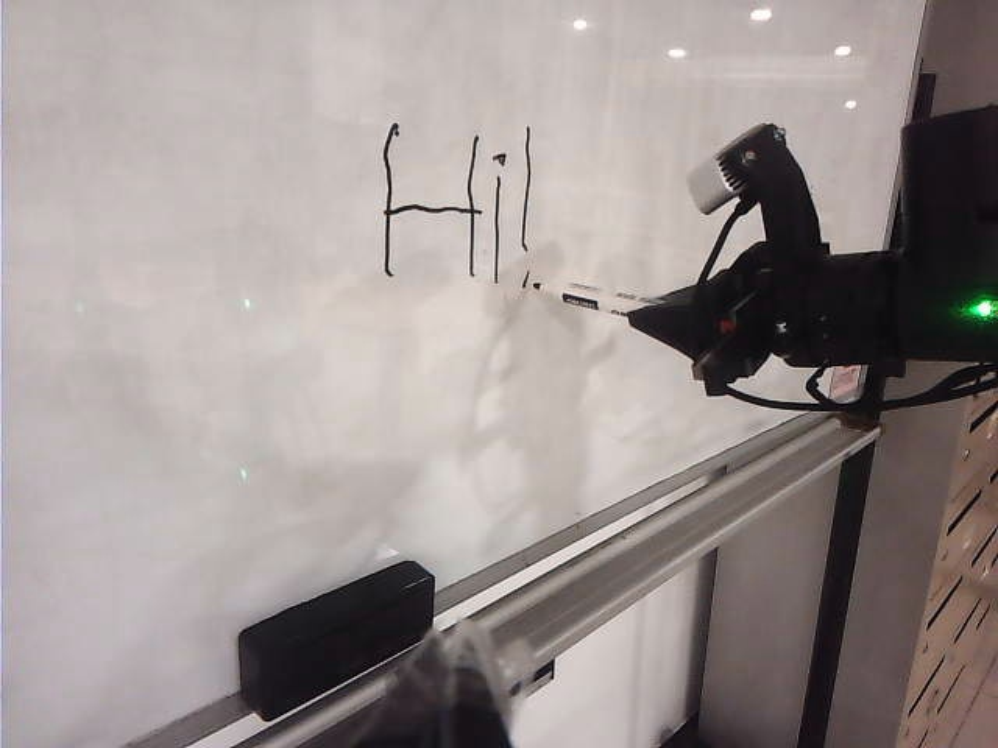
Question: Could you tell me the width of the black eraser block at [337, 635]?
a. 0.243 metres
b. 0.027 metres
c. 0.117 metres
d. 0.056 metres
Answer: d.

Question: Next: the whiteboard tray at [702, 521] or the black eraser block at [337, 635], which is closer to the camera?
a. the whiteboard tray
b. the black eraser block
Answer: b.

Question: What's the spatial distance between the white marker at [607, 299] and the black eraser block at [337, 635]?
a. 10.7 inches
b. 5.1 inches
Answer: a.

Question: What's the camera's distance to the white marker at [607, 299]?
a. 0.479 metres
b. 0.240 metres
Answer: a.

